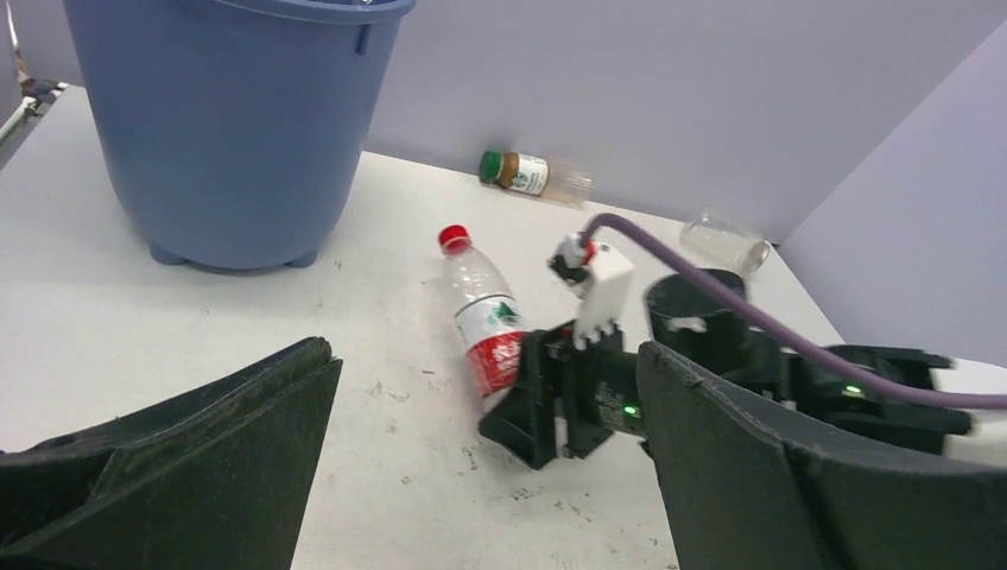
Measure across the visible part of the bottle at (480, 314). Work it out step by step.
Actual size: about 5.7 cm
Endpoints: (455, 323), (515, 303)
Size in the image = sqrt((515 - 455)^2 + (323 - 303)^2) = 63 px
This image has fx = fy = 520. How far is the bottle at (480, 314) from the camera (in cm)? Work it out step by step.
Depth = focal length * actual size / size in the image = 520 * 5.7 / 63 = 47.0 cm
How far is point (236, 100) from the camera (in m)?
0.340
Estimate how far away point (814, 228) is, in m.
0.964
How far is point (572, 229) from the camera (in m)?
0.757
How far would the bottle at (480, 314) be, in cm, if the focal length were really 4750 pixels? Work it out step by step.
Depth = focal length * actual size / size in the image = 4750 * 5.7 / 63 = 429.8 cm
